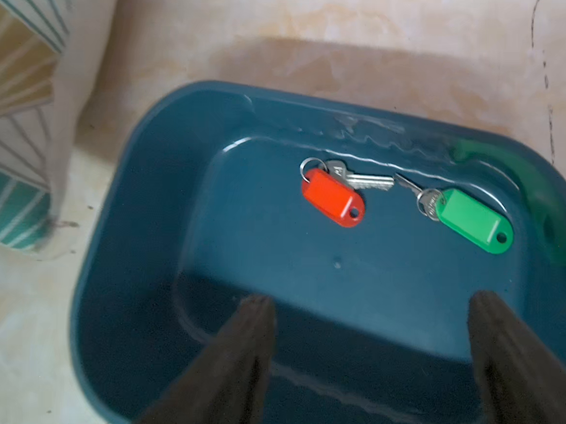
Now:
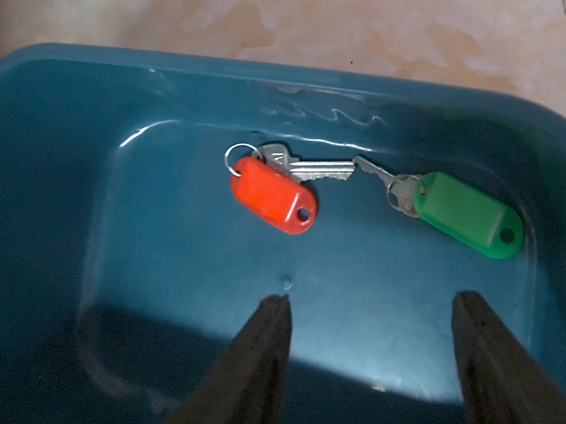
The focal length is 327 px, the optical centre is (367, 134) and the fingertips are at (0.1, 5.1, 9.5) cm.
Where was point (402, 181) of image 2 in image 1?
[428, 193]
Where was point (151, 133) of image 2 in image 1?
[244, 146]
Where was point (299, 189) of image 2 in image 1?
[352, 194]
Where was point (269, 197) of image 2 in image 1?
[330, 199]
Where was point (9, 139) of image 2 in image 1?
[162, 142]
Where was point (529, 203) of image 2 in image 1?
[516, 216]
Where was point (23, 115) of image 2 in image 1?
[174, 126]
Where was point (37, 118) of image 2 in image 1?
[180, 129]
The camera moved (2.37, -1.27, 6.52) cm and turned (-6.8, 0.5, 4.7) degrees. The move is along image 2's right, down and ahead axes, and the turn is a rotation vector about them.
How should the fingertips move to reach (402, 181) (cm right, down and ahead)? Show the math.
In image 1: (428, 193)
Lens distortion: small, but non-square pixels can throw off triangulation
Depth by eye ~ 15.2 cm
Right of the camera ~ 1.6 cm
Down from the camera ~ 2.0 cm
From the fingertips = (right, down, depth) - fingertips = (1.6, 2.0, 15.2) - (0.1, 5.1, 9.5) = (1.5, -3.1, 5.7) cm
Between the fingers? no
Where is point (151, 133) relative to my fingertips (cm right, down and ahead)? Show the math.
In image 1: (244, 146)
Lens distortion: small
Without the rotation = (244, 146) rotated by (6.8, -0.5, -4.7) degrees = (240, 117)
Disparity in x = 240 - 151 = 89 px
Pixels from centre = 240 - 367 = -127 px
Depth = (focal length * move right - pixels from centre * move ahead) / disparity = (327 * 2.37 - (-127) * 6.52) / 89 = (774.99 - (-828.04)) / 89 = 1603.03 / 89 = 18.0 cm
Right of the camera = (x - centre x) * depth / focal length = (151 - 367) * 18.0 / 327 = -11.9 cm
Down from the camera = (y - centre y) * depth / focal length = (133 - 134) * 18.0 / 327 = -0.1 cm
From the fingertips = (right, down, depth) - fingertips = (-11.9, -0.1, 18.0) - (0.1, 5.1, 9.5) = (-12.0, -5.2, 8.5) cm
Between the fingers? no
